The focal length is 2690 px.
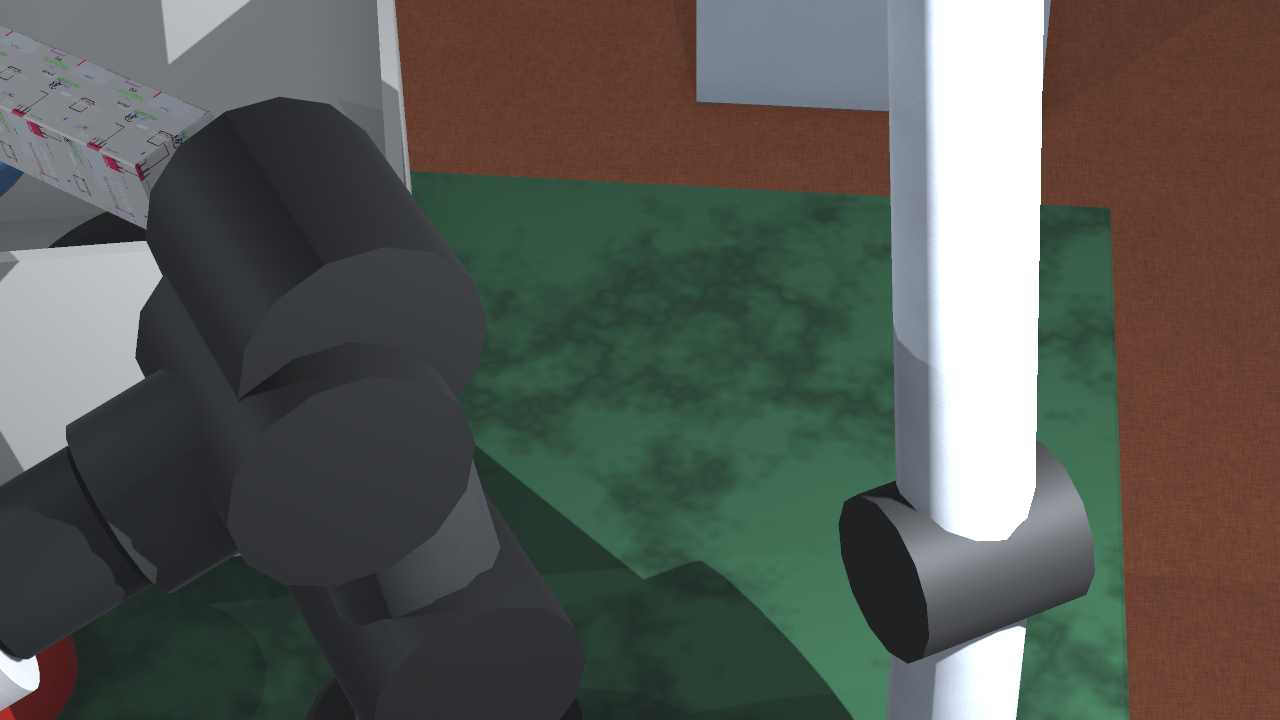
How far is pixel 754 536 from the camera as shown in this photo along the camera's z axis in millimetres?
1176

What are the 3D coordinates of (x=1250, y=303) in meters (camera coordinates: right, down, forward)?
(0.585, -0.054, 2.578)

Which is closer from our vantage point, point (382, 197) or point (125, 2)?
point (382, 197)

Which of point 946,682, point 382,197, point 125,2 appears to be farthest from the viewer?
point 125,2

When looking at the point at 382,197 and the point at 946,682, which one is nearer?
the point at 382,197

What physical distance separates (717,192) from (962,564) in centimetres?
50.4

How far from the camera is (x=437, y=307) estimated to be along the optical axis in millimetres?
854

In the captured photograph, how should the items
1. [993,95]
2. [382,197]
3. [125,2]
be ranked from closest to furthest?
[993,95] < [382,197] < [125,2]

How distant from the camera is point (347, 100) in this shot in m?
1.329

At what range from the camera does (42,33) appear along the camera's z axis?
1286 mm

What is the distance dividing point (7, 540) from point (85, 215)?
519mm

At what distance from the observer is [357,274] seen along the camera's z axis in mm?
832

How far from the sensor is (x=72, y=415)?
3.646 feet

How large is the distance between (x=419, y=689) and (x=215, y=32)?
454 mm

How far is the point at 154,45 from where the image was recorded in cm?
129.7

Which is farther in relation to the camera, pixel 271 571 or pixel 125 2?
pixel 125 2

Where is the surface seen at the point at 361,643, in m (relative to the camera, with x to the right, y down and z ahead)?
(-0.100, 0.102, 0.964)

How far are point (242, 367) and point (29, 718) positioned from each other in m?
0.317

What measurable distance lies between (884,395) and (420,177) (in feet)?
0.937

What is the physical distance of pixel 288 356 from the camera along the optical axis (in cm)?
83.8

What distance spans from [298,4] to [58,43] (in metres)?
0.117

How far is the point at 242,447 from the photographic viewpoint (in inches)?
32.79

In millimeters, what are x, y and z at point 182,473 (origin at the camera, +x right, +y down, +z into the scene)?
(-145, 36, 855)
